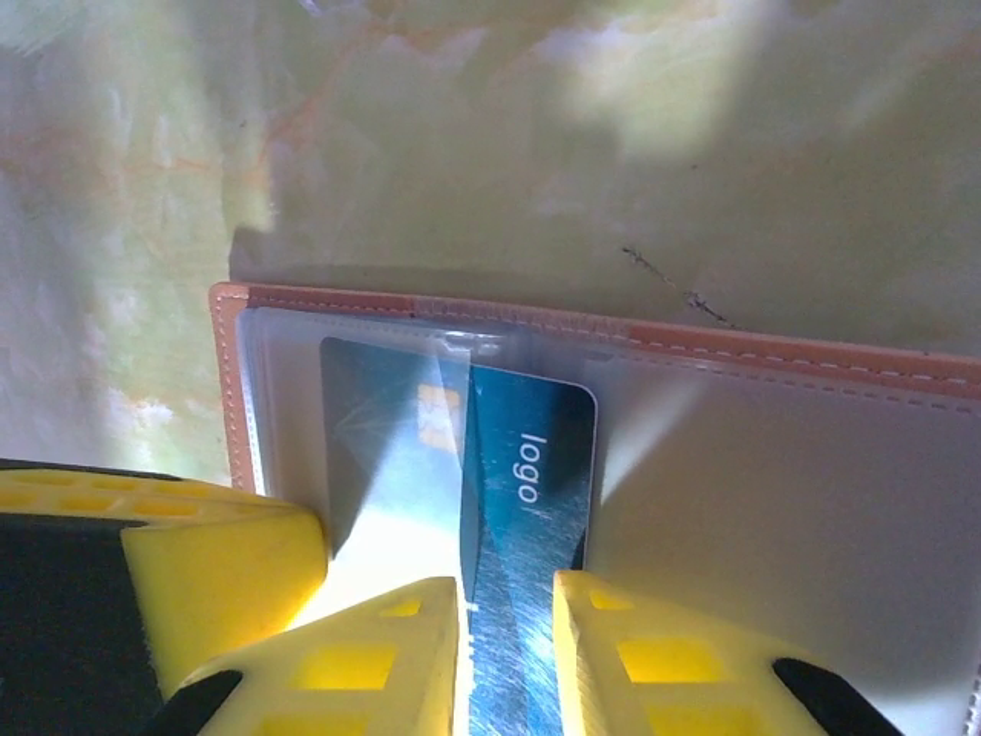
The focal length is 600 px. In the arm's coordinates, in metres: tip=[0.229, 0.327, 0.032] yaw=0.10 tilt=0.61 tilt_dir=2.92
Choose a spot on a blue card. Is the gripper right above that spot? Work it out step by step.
Blue card: pixel (529, 460)
Where the gripper would land: (544, 564)
Gap right in the image ≈ -0.003 m
Gap up in the image ≈ 0.018 m
Image right, in the arm's axes = (cos(yaw), sin(yaw)) = (cos(0.10), sin(0.10)) = (0.995, 0.100)
Image up, in the arm's axes = (-sin(yaw), cos(yaw)) = (-0.100, 0.995)
Move = gap right * image right + gap up * image up = -0.003 * (0.995, 0.100) + 0.018 * (-0.100, 0.995) = (-0.005, 0.018) m
Target = tip + move = (0.229, 0.327) + (-0.005, 0.018) = (0.224, 0.345) m
Distance to move = sqrt((-0.005)^2 + 0.018^2) = 0.019 m
Lined up (within 0.02 m)? 0.019 < 0.02, so yes
